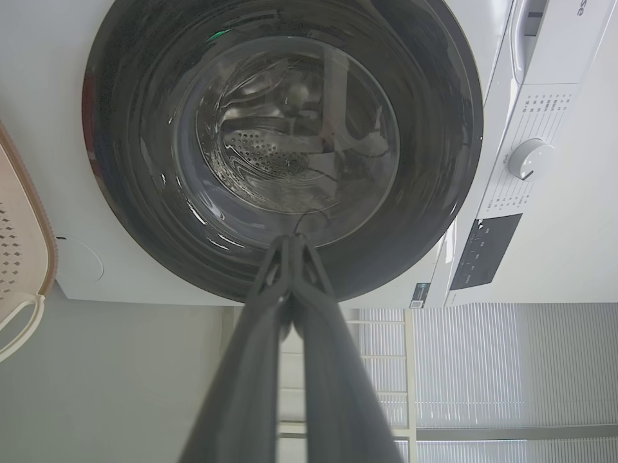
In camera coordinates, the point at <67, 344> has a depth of 664 mm.
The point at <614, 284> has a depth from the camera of 639 mm.
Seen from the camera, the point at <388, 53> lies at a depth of 344 mm.
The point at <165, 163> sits 426 mm from the camera.
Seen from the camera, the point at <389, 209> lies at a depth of 461 mm.
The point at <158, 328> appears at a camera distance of 1059 mm.
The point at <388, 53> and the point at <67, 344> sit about 819 mm from each other.
